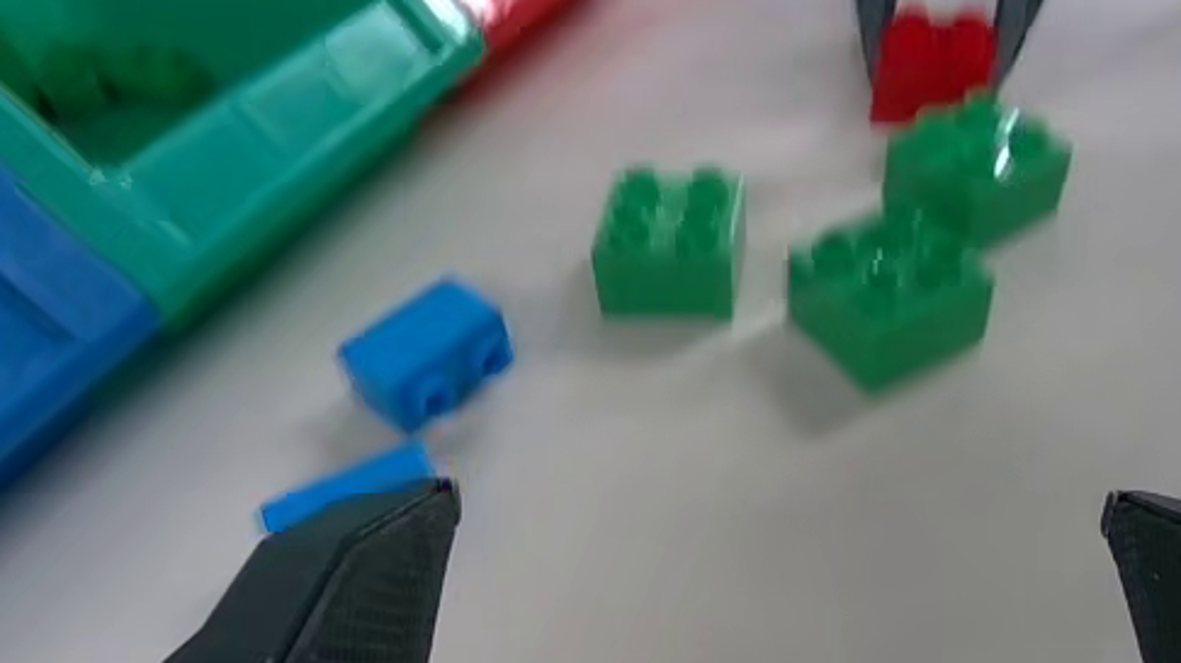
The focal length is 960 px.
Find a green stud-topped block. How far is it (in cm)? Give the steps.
Position in the image: (669, 241)
Opposite edges: (596, 240), (742, 243)
Apparent size = sqrt((742 - 596)^2 + (243 - 240)^2) = 146 px
Physical size ≈ 3.3 cm
Depth = focal length * physical size / apparent size = 960 * 3.3 / 146 = 21.7 cm
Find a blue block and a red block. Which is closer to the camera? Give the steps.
Blue block: at (419, 358), depth ≈ 20.0 cm
Red block: at (934, 64), depth ≈ 26.2 cm
Compare the depths: 20.0 < 26.2
Closer to the camera: blue block
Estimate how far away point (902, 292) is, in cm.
20.0
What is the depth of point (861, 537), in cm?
17.7
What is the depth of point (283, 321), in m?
0.234
